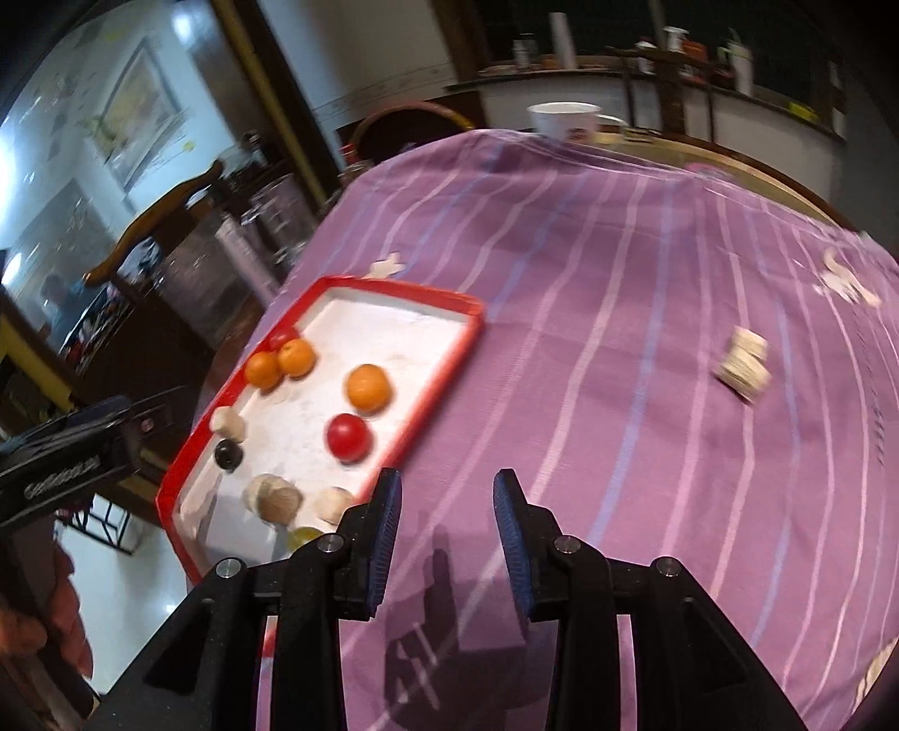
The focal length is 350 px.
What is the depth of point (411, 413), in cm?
20.7
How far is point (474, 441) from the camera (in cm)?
21.6
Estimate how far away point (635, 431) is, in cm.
18.7
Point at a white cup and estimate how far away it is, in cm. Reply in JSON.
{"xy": [565, 120], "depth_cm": 33.6}
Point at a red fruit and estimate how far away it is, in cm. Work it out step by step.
Position in the image: (349, 437)
Endpoints: (332, 418), (365, 458)
Size in pixels = √((365 - 332)² + (458 - 418)²) = 52 px
Real size ≈ 3.5 cm
Distance = focal length × real size / size in pixels = 350 × 3.5 / 52 = 23.6 cm
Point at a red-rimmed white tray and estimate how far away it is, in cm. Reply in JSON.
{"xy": [455, 349], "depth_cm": 22.7}
